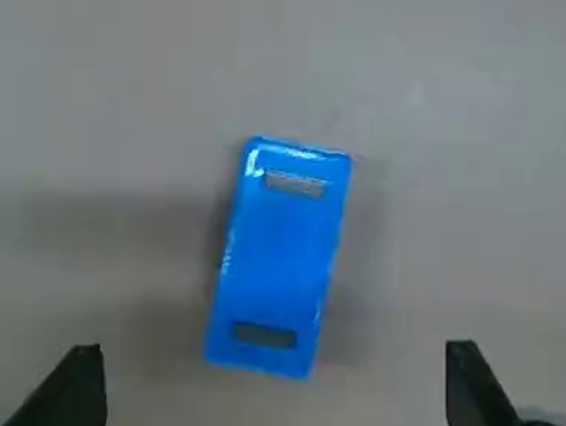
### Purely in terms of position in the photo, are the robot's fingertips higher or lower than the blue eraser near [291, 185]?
Lower

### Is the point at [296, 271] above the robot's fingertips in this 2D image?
Yes

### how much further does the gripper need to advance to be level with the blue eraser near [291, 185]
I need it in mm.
117 millimeters

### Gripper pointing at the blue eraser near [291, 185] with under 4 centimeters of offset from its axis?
Yes

